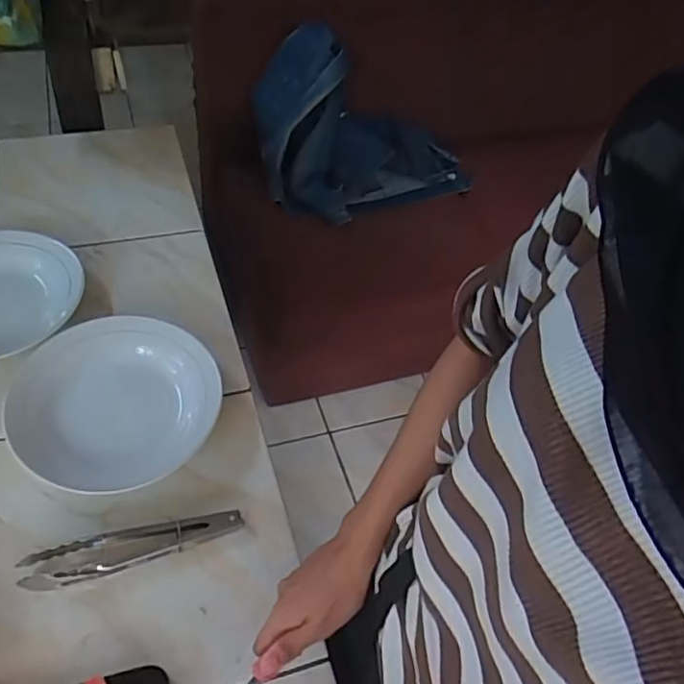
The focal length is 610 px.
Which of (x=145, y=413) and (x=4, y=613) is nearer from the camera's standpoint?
(x=4, y=613)

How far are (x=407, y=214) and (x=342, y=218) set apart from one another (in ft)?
0.593

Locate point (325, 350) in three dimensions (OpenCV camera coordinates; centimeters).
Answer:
(-3.7, 1.7, 132.2)

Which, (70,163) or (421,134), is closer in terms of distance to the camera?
(70,163)

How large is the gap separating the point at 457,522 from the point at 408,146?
4.626 feet

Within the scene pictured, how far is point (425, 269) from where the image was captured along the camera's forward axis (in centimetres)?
164.3

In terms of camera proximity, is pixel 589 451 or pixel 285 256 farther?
pixel 285 256

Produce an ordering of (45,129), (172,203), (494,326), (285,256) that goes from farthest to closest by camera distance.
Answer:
1. (45,129)
2. (285,256)
3. (172,203)
4. (494,326)

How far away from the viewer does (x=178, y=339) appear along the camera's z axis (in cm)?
72.4

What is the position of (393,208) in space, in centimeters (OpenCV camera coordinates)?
(12.7, -33.4, 151.9)

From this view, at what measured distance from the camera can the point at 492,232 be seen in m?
1.630

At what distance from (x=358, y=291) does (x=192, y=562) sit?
3.704 ft

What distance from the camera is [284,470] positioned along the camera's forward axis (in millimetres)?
1466

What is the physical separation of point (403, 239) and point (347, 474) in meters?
0.608

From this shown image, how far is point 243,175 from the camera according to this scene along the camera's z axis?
1464 millimetres

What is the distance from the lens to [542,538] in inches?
9.79

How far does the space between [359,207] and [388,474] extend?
1.072m

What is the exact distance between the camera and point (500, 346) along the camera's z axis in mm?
445

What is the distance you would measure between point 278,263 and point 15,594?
3.570ft

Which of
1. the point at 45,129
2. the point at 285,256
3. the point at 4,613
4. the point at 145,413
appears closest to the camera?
the point at 4,613

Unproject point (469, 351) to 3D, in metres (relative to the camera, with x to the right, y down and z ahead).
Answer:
(0.095, 0.006, 0.467)

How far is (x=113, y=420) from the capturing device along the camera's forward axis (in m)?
0.655

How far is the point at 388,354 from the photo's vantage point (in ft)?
4.525
